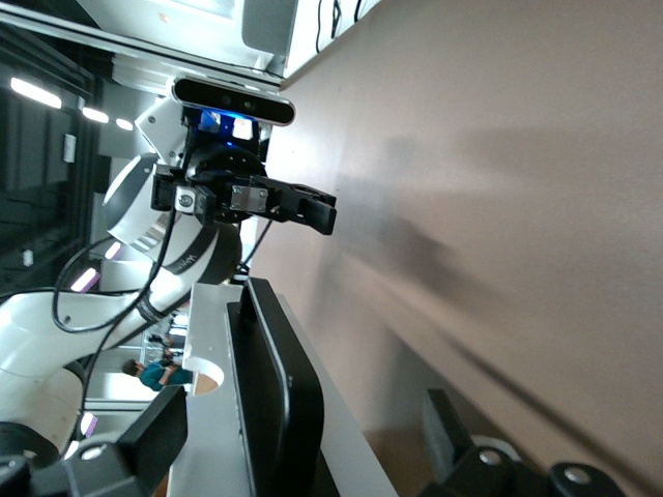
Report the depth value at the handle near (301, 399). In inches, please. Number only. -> 5.1
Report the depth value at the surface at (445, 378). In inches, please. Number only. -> 11.5
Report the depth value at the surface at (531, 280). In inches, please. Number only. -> 9.0
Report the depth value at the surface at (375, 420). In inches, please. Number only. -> 15.3
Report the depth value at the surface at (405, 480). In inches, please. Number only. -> 12.9
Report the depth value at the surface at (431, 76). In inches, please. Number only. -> 14.5
